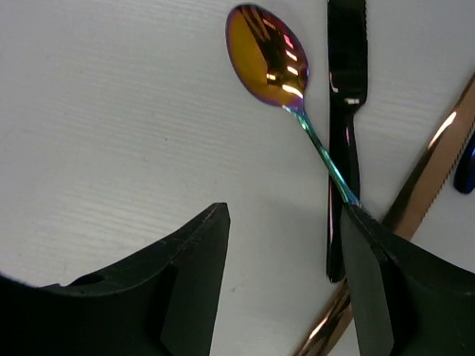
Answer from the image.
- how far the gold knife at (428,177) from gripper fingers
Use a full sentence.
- The gold knife at (428,177) sits 9.1 cm from the gripper's fingertips.
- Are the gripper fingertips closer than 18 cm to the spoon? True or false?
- true
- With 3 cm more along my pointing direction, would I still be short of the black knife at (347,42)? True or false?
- true
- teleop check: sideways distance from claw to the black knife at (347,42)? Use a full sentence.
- The lateral move that lines the hand up with the black knife at (347,42) is 3.2 cm right.
